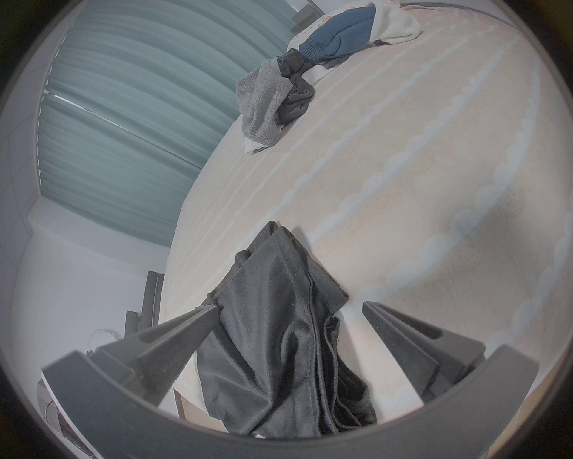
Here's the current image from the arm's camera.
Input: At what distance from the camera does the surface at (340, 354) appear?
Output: Estimated at 97 millimetres.
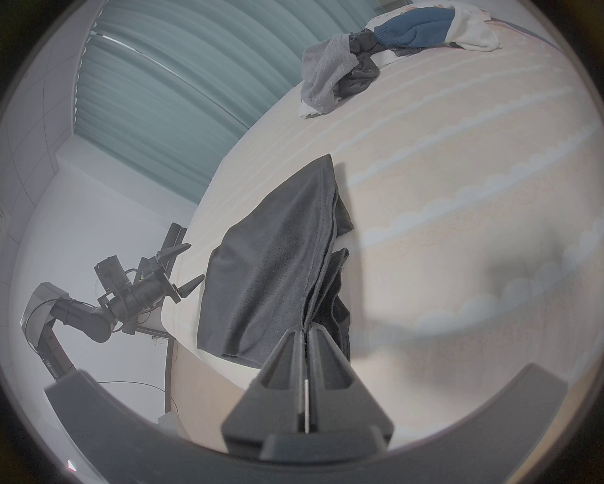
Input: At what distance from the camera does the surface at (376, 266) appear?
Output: Estimated at 118 millimetres.
